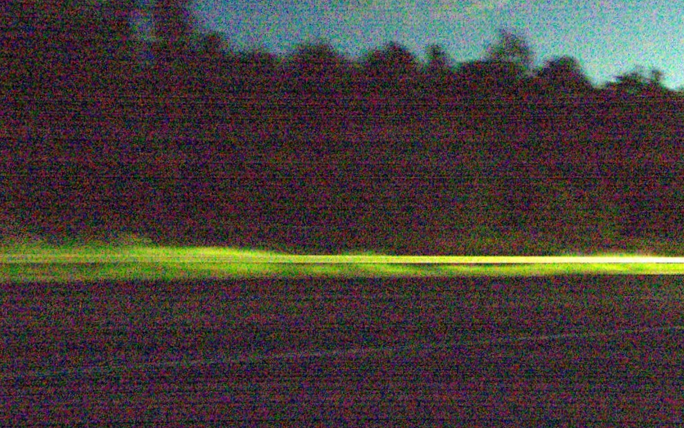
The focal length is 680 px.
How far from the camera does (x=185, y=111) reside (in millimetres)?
48847

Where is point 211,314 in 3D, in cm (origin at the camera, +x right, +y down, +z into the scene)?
(-178, 134, 953)

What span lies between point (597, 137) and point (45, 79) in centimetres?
4563

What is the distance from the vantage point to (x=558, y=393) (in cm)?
651

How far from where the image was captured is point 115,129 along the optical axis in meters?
45.9

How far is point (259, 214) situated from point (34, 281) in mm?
36832

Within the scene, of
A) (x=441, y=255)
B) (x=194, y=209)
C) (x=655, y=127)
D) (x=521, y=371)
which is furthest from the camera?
(x=655, y=127)

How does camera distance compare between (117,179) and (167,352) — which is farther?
(117,179)

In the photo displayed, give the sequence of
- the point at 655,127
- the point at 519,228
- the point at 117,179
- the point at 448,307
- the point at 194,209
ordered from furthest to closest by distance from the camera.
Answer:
1. the point at 655,127
2. the point at 519,228
3. the point at 194,209
4. the point at 117,179
5. the point at 448,307

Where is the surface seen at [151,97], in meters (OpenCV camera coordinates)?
(-12.49, -7.36, 46.79)

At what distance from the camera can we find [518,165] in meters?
60.2

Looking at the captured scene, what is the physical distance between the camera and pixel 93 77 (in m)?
48.0

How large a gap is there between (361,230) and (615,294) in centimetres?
2407

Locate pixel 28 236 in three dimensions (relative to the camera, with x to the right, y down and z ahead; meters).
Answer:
(-13.47, 0.98, 30.65)

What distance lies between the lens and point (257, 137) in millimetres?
48536

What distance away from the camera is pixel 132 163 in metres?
43.9

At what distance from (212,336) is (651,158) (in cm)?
7209

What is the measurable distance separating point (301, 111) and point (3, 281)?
47477 millimetres

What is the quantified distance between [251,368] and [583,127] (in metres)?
58.1

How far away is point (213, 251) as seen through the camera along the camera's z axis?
95.2 ft

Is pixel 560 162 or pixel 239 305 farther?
pixel 560 162

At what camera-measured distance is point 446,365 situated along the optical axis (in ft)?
26.1

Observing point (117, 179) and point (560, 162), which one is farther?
point (560, 162)
